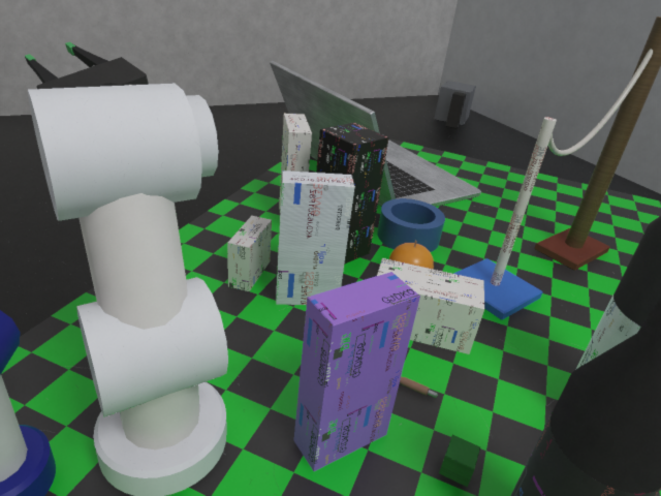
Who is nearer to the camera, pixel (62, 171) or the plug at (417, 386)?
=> pixel (62, 171)
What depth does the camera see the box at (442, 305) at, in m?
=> 0.596
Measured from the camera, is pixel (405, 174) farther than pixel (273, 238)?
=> Yep
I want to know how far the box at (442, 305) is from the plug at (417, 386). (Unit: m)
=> 0.102
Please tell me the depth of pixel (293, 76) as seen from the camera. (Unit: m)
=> 0.947
